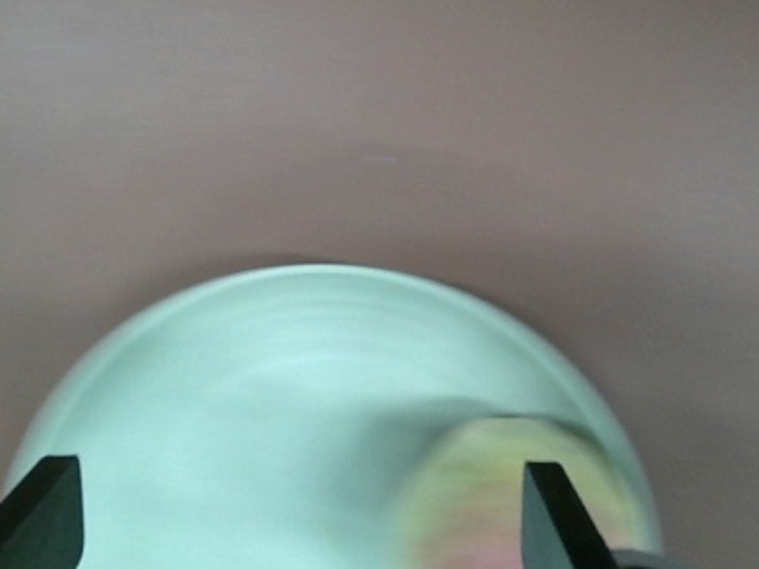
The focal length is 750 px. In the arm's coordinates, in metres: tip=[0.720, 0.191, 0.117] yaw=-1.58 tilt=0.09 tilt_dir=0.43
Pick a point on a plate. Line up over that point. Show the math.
Plate: pixel (258, 407)
Spot straight below the gripper: (338, 358)
Gap right in the picture: about -0.030 m
Gap up in the picture: about -0.018 m
Picture right, in the arm's axes = (cos(yaw), sin(yaw)) = (cos(-1.58), sin(-1.58)) = (-0.009, -1.000)
Picture up, in the arm's axes = (-sin(yaw), cos(yaw)) = (1.000, -0.009)
Move = gap right * picture right + gap up * picture up = -0.030 * (-0.009, -1.000) + (-0.018) * (1.000, -0.009) = (-0.018, 0.030) m
Target = tip + move = (0.720, 0.191) + (-0.018, 0.030) = (0.702, 0.221) m
Distance to move = sqrt((-0.018)^2 + 0.030^2) = 0.035 m
Lined up already (within 0.02 m)? 0.035 >= 0.02, so no
